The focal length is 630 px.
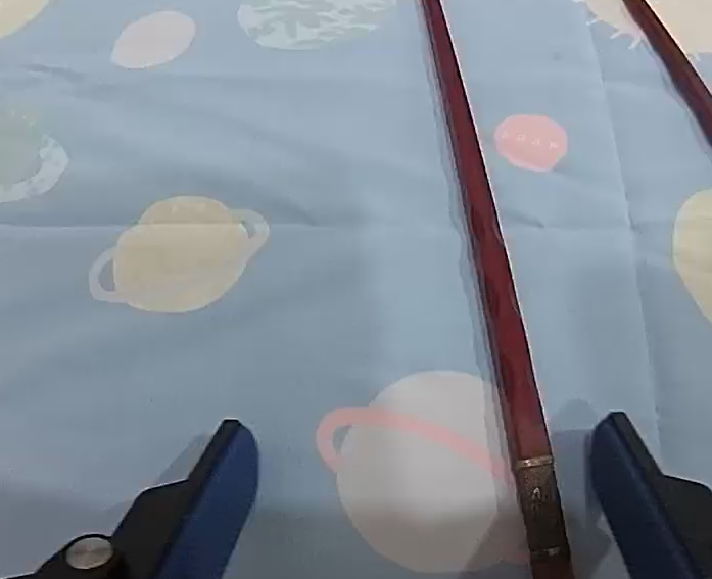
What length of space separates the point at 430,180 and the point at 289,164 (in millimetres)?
37

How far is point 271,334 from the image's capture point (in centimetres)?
13.9

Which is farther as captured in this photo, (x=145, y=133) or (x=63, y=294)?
(x=145, y=133)

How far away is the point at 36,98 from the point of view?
185mm

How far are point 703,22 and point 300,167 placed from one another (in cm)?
14.3

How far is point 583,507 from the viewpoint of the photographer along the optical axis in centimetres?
11.3

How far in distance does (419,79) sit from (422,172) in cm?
3.4

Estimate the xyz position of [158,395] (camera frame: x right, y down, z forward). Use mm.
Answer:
(-44, 24, 134)

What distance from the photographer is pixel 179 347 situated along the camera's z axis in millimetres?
139

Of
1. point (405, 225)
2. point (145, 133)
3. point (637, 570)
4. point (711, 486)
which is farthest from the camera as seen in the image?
point (145, 133)

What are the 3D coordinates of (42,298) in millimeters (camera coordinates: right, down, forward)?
(-81, 3, 149)

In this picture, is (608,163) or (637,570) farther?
(608,163)

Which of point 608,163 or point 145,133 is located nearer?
point 608,163

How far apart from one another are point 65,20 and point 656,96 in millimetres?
208

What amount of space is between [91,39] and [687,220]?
0.199 m

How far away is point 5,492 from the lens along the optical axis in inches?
4.94

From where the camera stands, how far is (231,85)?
0.579 ft

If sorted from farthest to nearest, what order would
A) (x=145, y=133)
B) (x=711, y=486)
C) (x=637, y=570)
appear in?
(x=145, y=133) → (x=711, y=486) → (x=637, y=570)

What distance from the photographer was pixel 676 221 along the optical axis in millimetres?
141

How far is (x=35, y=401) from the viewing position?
0.136m

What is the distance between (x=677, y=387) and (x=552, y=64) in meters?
0.100

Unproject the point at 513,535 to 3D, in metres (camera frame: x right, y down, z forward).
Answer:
(0.030, 0.048, 0.113)

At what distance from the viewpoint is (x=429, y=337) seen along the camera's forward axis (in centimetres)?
13.4
